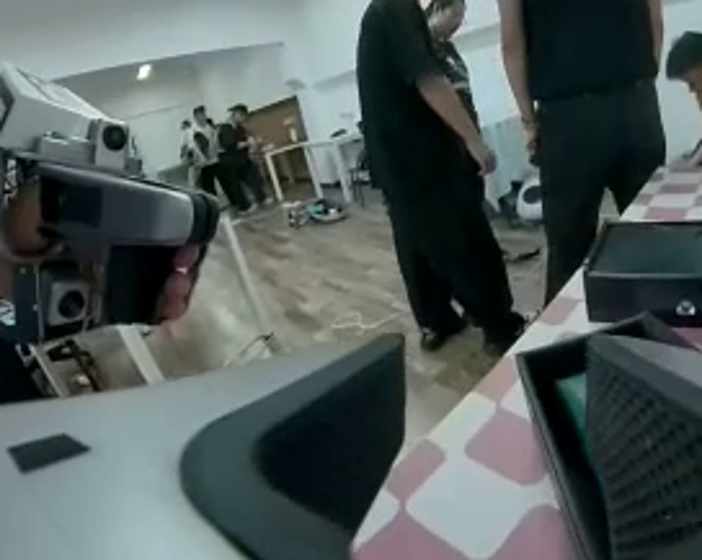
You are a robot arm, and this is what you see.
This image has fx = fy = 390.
Point to any box, then give the depth in cm. Format: JSON
Answer: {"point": [690, 267], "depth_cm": 33.0}
Given point [432, 132] and point [643, 215], return the one closer to the camera. Format: JSON
Answer: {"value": "point [643, 215]"}
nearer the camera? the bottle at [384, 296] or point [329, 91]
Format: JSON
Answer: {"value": null}
What depth does the camera see point [169, 21] at, in cm? Format: JSON
Answer: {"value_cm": 386.9}
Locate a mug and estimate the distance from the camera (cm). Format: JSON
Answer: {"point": null, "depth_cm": null}
